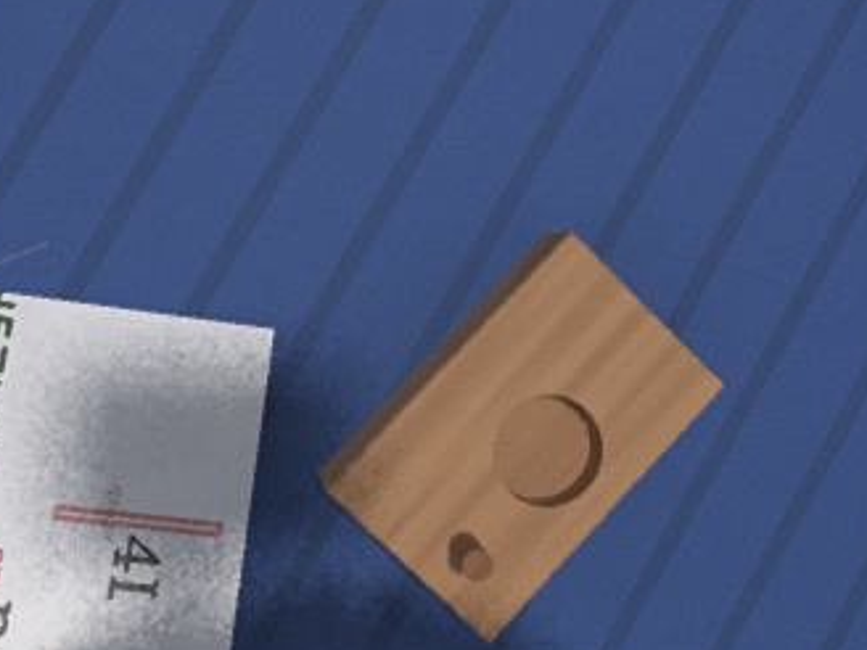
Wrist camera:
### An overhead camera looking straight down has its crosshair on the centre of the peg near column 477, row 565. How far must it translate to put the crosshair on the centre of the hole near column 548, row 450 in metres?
about 0.022 metres

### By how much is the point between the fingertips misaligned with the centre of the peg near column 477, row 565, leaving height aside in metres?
about 0.015 metres

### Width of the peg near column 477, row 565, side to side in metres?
about 0.005 metres

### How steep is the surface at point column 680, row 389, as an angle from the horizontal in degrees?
about 0°

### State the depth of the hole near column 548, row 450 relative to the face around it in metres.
about 0.008 metres

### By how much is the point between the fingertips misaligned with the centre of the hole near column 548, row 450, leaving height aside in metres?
about 0.033 metres

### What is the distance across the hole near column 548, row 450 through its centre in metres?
about 0.020 metres

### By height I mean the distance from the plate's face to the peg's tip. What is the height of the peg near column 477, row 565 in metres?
about 0.013 metres

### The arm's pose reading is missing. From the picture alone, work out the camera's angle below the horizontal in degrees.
about 81°

